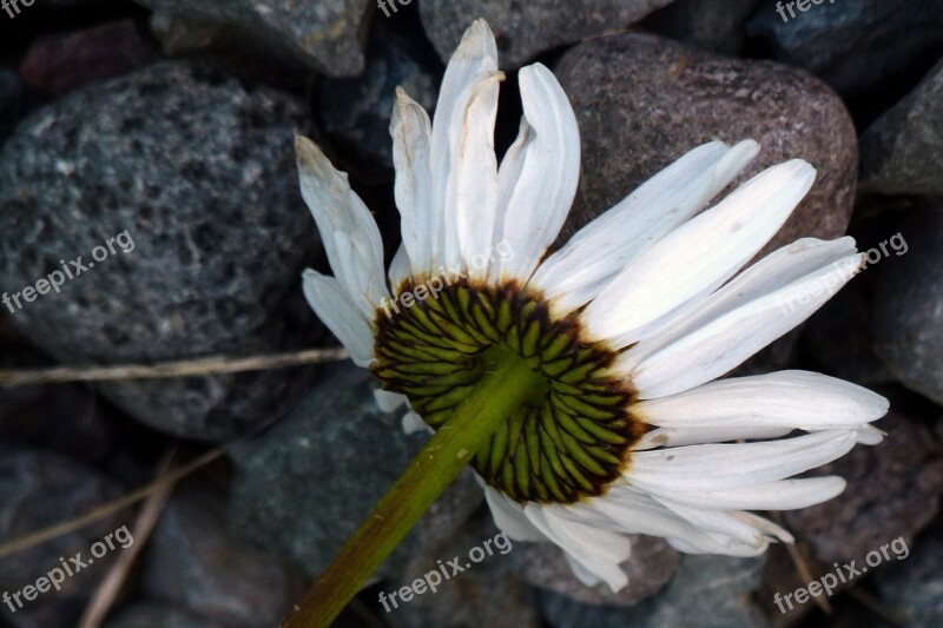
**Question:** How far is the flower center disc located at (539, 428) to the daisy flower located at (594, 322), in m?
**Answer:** About 0.012 m.

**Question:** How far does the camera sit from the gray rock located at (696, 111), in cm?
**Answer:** About 13.2 cm.

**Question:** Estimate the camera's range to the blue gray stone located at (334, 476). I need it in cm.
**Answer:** About 16.0 cm.

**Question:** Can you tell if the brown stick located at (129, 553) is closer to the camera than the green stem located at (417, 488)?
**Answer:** No.

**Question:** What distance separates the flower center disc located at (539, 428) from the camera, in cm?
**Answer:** About 12.5 cm.

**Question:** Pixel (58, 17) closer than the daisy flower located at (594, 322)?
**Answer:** No.

